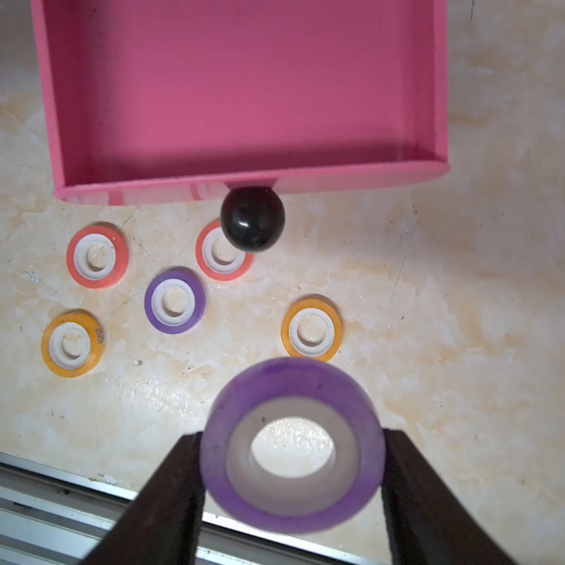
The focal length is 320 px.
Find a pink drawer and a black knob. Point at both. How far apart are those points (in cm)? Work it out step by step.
Pink drawer: pixel (48, 97), depth ≈ 14.3 cm
Black knob: pixel (252, 218), depth ≈ 14.5 cm
Difference in the image plane ≈ 10.5 cm
Depth difference = 14.5 - 14.3 = 0.2 cm
Distance = √(difference in the image plane² + depth difference²) = √(10.5² + 0.2²) = 10.5 cm
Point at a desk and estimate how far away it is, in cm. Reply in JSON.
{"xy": [544, 273], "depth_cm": 28.1}
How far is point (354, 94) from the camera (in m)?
0.163
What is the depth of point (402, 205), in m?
0.289
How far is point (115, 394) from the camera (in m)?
0.293
